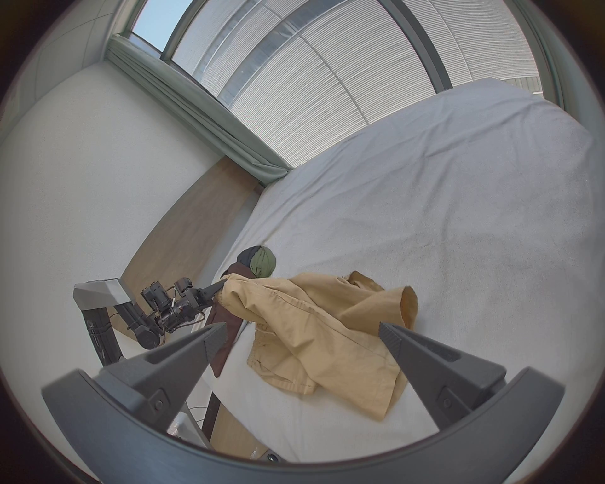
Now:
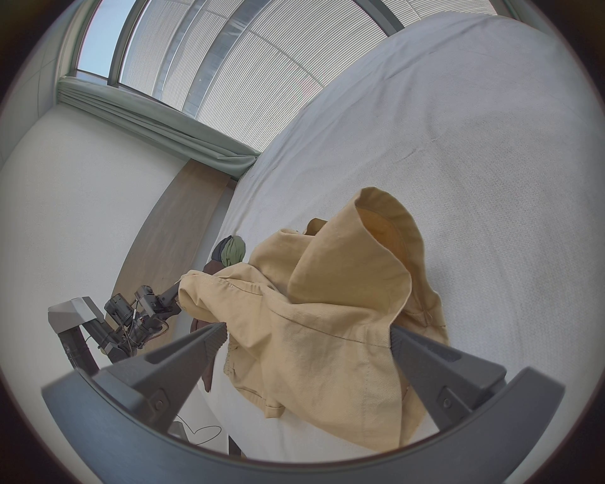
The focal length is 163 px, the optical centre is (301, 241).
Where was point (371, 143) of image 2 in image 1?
[402, 222]
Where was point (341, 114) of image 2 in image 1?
[382, 175]
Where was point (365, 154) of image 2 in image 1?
[396, 230]
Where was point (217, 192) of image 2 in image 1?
[244, 193]
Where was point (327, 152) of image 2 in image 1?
[366, 211]
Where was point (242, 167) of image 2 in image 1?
[272, 177]
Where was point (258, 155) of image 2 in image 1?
[290, 170]
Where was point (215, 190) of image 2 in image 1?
[243, 191]
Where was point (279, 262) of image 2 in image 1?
[326, 294]
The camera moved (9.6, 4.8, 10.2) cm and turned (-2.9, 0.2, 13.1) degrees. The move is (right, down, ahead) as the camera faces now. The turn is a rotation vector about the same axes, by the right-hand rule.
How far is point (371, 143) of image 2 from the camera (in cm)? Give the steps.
In image 1: (402, 222)
Lens distortion: too large to triangulate
Depth by eye ≈ 22.4 cm
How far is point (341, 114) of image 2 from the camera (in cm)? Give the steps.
In image 1: (382, 175)
Lens distortion: too large to triangulate
Depth by eye ≈ 36.1 cm
